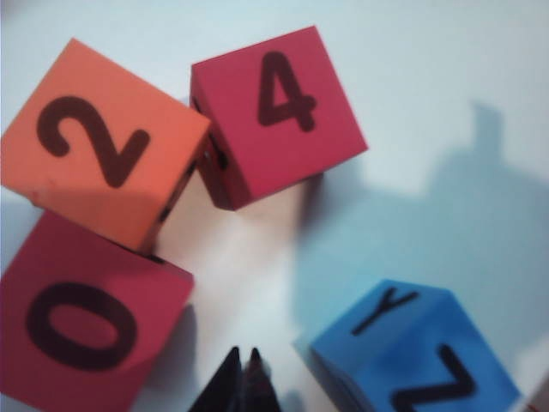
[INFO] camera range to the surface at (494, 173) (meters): 0.224
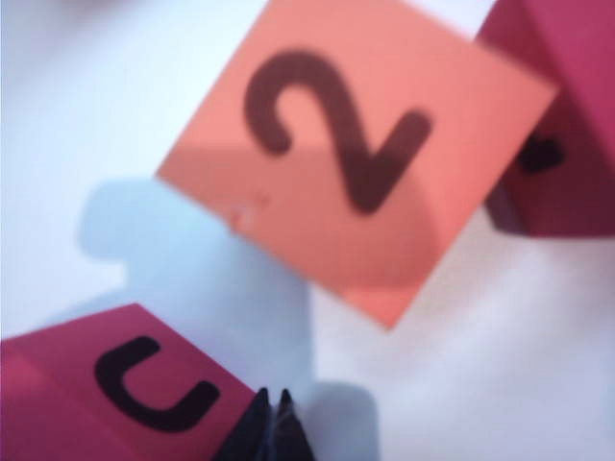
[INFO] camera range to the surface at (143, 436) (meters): 0.078
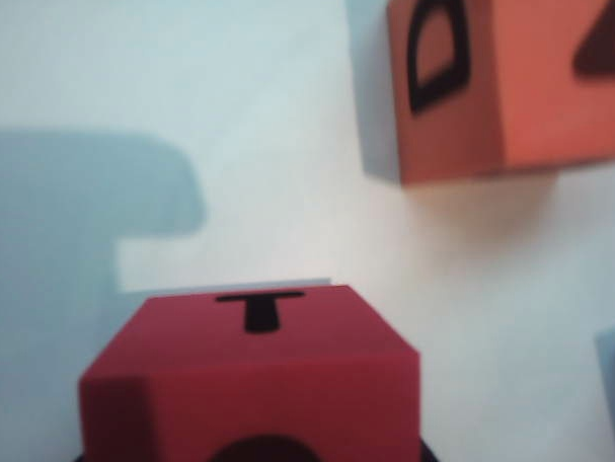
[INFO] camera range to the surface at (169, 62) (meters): 0.121
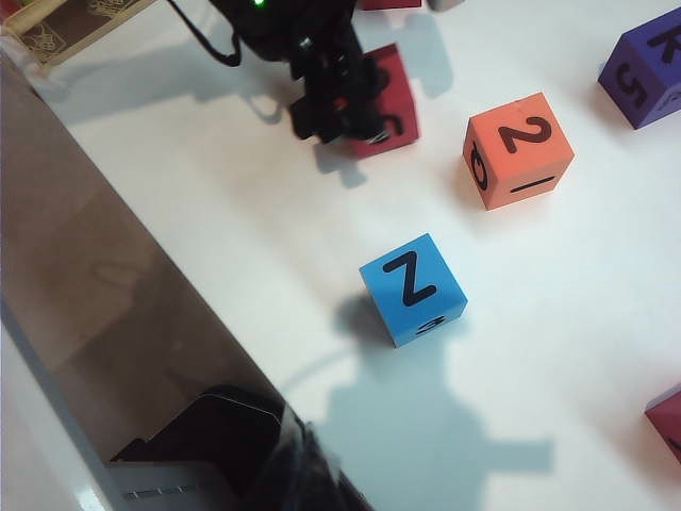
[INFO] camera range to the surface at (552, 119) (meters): 0.315
